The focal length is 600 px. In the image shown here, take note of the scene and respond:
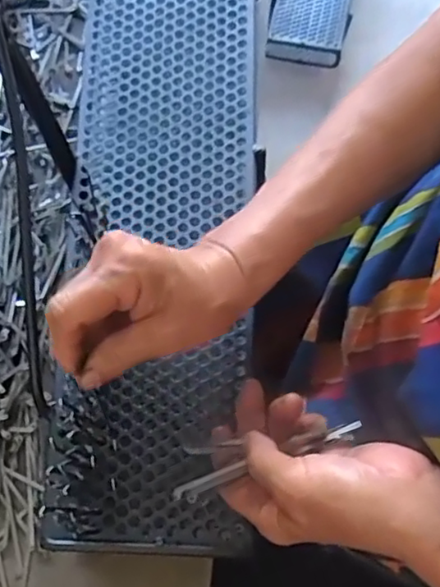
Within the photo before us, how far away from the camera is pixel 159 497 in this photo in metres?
0.39

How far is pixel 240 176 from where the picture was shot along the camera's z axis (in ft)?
1.56

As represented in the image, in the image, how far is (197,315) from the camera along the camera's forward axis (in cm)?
32.1

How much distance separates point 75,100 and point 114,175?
16.4 centimetres

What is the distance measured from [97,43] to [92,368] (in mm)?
330

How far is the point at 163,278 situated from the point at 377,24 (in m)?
1.15

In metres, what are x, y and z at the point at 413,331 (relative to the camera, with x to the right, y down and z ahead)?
(0.115, 0.026, 0.377)

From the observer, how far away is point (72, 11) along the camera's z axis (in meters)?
0.64

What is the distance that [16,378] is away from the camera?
1.537 ft

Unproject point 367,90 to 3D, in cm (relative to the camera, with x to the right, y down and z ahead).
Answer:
(8.4, -11.5, 38.2)

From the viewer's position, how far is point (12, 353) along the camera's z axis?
48.3 cm

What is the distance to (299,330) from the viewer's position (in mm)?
540

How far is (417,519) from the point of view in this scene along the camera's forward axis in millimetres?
295

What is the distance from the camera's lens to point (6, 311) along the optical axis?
1.590ft

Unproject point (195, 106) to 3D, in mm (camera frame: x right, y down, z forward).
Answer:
(-23, -147, 509)
